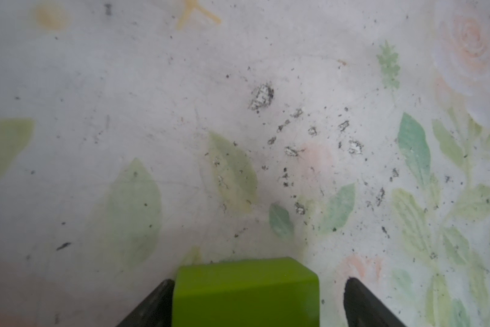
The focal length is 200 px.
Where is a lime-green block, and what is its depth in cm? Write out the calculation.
Location: (245, 308)
Edges: (172, 311), (319, 310)
Size in the image = sqrt((319 - 172)^2 + (311 - 310)^2) = 147 px
Physical size ≈ 5.8 cm
Depth = focal length * physical size / size in the image = 200 * 5.8 / 147 = 7.9 cm
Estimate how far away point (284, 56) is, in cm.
12.6
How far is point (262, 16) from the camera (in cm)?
12.3
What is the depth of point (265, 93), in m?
0.121
